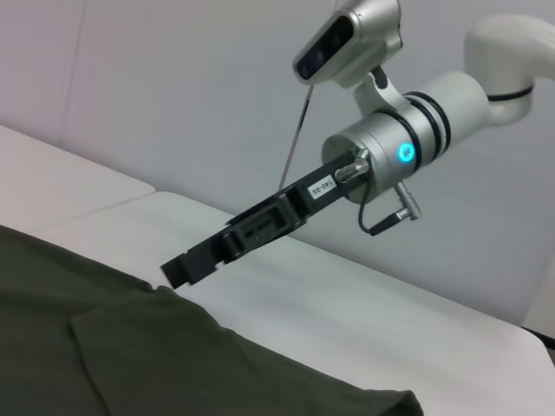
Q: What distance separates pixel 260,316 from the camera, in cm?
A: Close to 53.0 centimetres.
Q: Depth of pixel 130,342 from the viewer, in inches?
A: Roughly 16.1 inches.
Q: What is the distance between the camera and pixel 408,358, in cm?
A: It's about 54.1 centimetres away.
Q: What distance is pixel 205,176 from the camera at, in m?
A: About 0.819 metres.
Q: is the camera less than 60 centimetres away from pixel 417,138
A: Yes.
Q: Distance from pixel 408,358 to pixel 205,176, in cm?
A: Roughly 42.1 centimetres.
